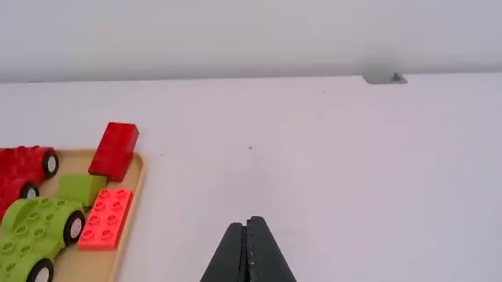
The z-distance from the camera to the car at pixel (3,274) is 25 centimeters.
To aim the arm at the car at pixel (3,274), jog it 17 centimeters to the left and 14 centimeters down.
